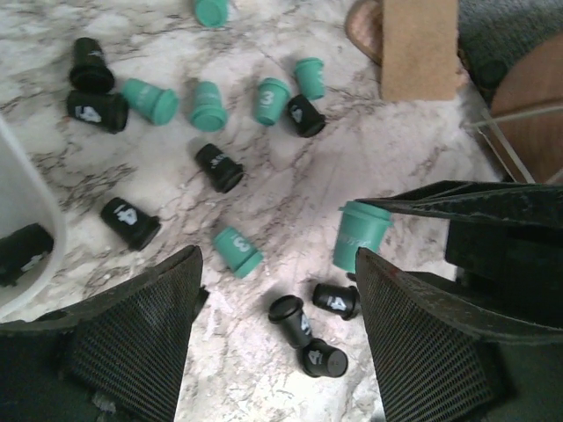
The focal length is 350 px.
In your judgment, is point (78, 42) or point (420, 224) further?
point (420, 224)

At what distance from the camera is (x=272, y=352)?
13.00 inches

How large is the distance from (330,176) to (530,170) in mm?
340

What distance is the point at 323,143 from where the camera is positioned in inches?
16.31

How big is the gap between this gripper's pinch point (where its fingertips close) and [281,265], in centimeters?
20.8

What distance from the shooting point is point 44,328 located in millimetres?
62

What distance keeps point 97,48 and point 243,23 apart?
0.577 feet

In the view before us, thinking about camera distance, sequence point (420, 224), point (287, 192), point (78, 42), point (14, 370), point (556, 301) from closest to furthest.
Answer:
point (14, 370) < point (556, 301) < point (78, 42) < point (287, 192) < point (420, 224)

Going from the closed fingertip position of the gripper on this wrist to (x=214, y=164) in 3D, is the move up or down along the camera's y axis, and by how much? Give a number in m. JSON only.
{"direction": "up", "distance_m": 0.062}

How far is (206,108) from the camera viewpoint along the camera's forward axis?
0.32 m

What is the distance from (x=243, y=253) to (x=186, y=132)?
136 millimetres

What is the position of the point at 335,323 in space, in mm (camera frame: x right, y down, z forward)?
(58, 118, 367)

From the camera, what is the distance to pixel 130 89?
0.997ft

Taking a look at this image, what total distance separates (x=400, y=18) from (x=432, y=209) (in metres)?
0.38

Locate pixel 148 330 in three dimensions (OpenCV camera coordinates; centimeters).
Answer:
(-3.6, 3.2, 9.2)

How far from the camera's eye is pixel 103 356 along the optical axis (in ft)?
0.23

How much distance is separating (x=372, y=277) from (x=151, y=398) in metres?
0.08

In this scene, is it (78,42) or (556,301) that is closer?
(556,301)

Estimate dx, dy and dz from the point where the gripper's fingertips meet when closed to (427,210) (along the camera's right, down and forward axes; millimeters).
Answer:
(94, -19, 54)

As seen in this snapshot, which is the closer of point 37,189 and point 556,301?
point 556,301

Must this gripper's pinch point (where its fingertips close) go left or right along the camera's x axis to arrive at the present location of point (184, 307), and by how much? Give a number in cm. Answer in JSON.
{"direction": "left", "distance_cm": 2.9}

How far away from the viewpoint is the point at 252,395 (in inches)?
12.32

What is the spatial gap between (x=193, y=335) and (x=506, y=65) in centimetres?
60.7

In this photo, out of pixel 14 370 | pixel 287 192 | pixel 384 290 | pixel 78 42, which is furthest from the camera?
pixel 287 192

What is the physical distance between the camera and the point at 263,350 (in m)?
0.33

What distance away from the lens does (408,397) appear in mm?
88

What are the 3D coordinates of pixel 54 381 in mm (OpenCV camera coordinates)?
(-38, 29, 58)
